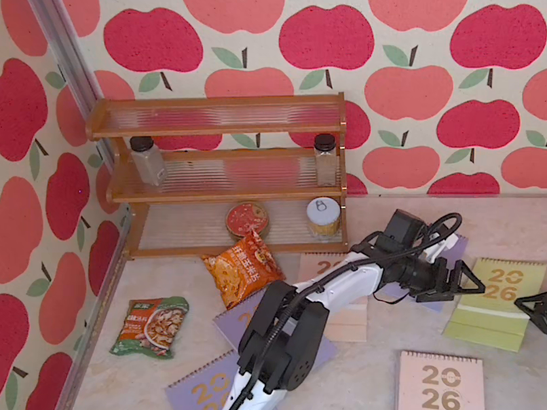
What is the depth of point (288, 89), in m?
1.049
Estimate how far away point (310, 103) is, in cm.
105.4
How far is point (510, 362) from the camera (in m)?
0.952
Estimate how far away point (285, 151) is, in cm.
115.0
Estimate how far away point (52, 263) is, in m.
0.929
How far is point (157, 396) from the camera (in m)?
0.912
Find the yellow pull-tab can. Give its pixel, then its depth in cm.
(322, 212), 111.7 cm
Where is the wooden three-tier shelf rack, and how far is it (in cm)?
(193, 175), 116.9 cm
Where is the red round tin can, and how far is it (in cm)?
(243, 216), 113.5 cm
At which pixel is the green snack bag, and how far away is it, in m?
(153, 326), 0.980 m
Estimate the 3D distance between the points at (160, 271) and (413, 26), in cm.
73.9
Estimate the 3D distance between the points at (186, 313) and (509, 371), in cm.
64.9
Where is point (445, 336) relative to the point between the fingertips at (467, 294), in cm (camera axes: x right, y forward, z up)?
-4.0, 1.5, -8.4
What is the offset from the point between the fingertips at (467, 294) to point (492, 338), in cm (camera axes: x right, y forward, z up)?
4.7, -0.7, -8.4
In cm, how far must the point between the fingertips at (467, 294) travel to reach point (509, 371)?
16.2
